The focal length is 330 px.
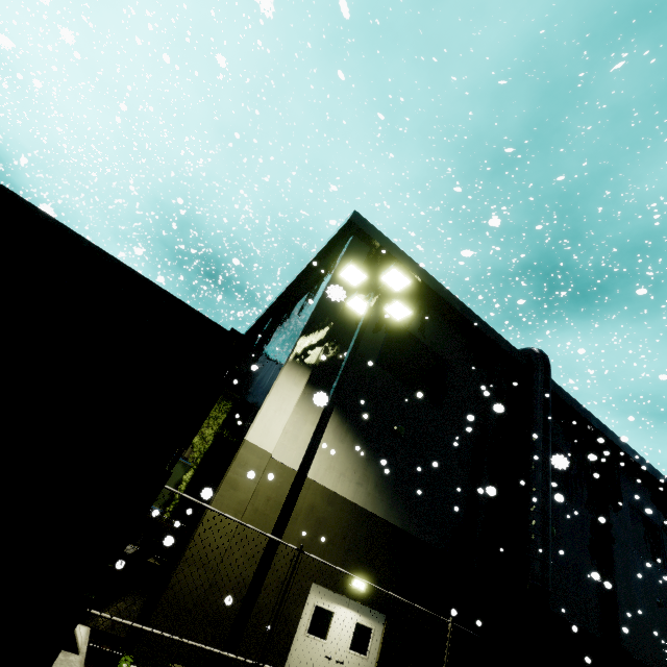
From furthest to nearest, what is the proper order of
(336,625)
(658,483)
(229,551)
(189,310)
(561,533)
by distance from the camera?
(658,483) > (561,533) > (336,625) > (229,551) > (189,310)

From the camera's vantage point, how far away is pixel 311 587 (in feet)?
32.3

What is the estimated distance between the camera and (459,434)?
1512 centimetres

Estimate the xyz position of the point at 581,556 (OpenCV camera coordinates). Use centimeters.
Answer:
(1237, 1112, 1667)

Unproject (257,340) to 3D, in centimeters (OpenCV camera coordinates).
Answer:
(-503, 45, 2220)

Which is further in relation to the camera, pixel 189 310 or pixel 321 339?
pixel 321 339

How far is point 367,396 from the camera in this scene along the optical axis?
13.2m

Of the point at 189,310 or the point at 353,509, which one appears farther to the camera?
the point at 353,509

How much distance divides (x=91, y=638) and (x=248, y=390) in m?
10.6

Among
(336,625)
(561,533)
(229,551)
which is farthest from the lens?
(561,533)

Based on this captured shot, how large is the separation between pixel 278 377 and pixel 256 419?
1.52 meters

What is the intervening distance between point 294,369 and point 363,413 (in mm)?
3408

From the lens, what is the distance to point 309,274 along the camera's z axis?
60.5 feet

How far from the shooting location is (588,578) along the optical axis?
16375 millimetres

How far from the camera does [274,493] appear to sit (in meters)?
10.2

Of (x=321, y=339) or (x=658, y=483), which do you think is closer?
(x=321, y=339)

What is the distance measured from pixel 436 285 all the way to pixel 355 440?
8.56 m

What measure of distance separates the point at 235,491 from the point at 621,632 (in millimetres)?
19863

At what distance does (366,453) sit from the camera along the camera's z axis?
12297 millimetres

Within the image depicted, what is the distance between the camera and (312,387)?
12.1 metres

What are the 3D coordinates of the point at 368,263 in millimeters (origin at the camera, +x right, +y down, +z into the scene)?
(1648, -3321, 15742)

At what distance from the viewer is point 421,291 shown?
16391 mm

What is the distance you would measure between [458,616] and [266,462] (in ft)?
30.2
